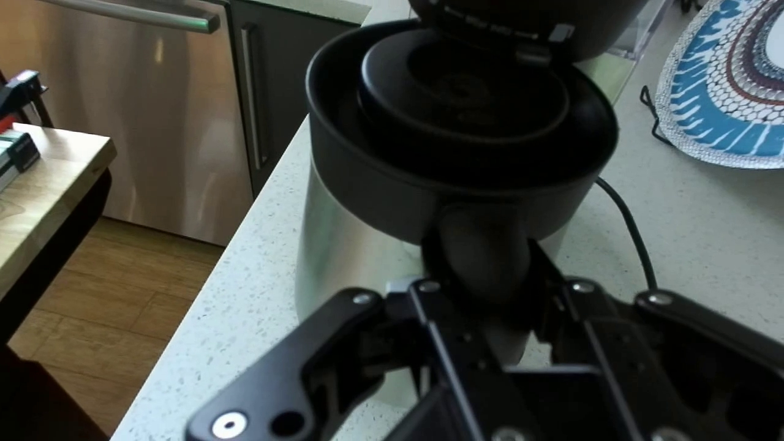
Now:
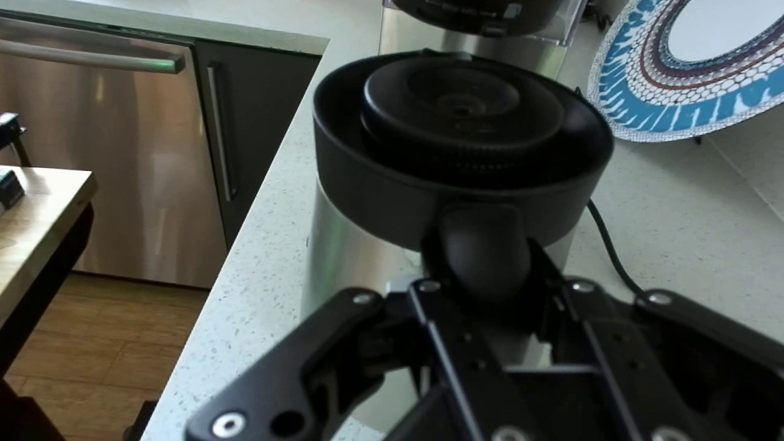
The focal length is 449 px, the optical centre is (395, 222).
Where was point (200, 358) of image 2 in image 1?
[165, 388]
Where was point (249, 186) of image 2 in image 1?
[280, 155]
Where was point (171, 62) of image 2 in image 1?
[205, 21]
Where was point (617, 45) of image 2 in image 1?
[701, 38]
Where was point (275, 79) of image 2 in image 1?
[311, 47]
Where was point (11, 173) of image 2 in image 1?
[26, 135]
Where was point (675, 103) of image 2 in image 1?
[763, 120]
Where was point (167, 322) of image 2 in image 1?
[195, 278]
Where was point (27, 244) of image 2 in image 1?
[35, 213]
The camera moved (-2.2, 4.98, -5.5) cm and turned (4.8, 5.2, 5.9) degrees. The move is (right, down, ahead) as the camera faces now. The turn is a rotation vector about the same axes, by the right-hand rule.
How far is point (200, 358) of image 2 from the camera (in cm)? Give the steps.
Match in image 1: (165, 388)
Lens distortion: small
With the camera's turn undone = (165, 388) rotated by (-4.8, -5.2, -5.9) degrees = (123, 470)
Disparity in y = 470 - 358 = 112 px
Pixels from centre = 470 - 222 = 248 px
Depth = (focal length · move down - pixels from centre · move ahead) / disparity = (449 · 4.98 - 248 · (-5.5)) / 112 = (2236.02 - (-1364)) / 112 = 3600.02 / 112 = 32.1 cm
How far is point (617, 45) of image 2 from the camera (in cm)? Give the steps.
Match in image 1: (701, 38)
Lens distortion: small
With the camera's turn undone = (701, 38) rotated by (-4.8, -5.2, -5.9) degrees = (620, 63)
Disparity in y = 63 - 45 = 18 px
Pixels from centre = 63 - 222 = -159 px
Depth = (focal length · move down - pixels from centre · move ahead) / disparity = (449 · 4.98 - (-159) · (-5.5)) / 18 = (2236.02 - 874.5) / 18 = 1361.52 / 18 = 75.6 cm
